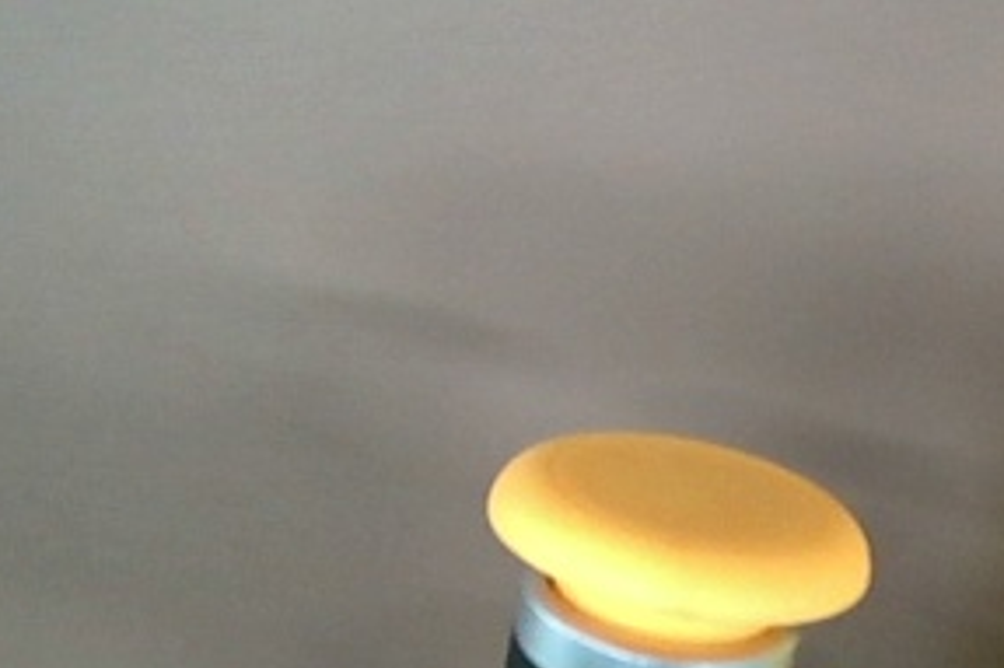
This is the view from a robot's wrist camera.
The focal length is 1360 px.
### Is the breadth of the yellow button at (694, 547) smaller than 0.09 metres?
yes

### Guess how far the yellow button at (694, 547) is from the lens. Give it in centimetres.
I'd say 13 centimetres.

